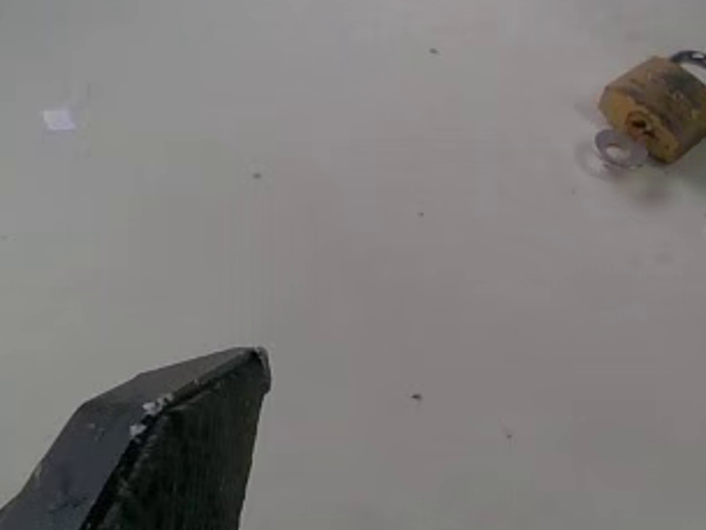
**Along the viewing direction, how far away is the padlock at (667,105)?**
approx. 21.3cm

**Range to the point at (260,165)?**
approx. 18.5cm

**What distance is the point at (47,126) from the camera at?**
approx. 18.5cm

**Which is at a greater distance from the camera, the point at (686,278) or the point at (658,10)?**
the point at (658,10)

